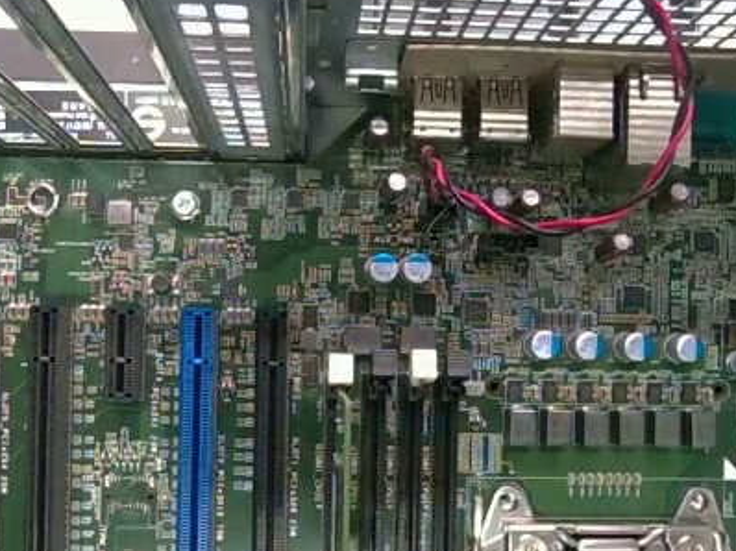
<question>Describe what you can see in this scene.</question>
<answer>The photo looks down on a green circuit board inside a metal computer case. There are long expansion slots on the left, memory slots near the middle, and metal connector ports along the top. A twisted pair of wires curves across the upper right, above many small electronic parts.</answer>
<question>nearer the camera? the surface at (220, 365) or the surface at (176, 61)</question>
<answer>The surface at (176, 61)</answer>
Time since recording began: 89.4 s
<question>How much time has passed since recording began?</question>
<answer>89.4 seconds</answer>
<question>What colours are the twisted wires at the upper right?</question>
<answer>Red and black</answer>
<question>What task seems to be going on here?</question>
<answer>It looks like someone is inspecting or working on the inside of a computer, though no action is visible.</answer>
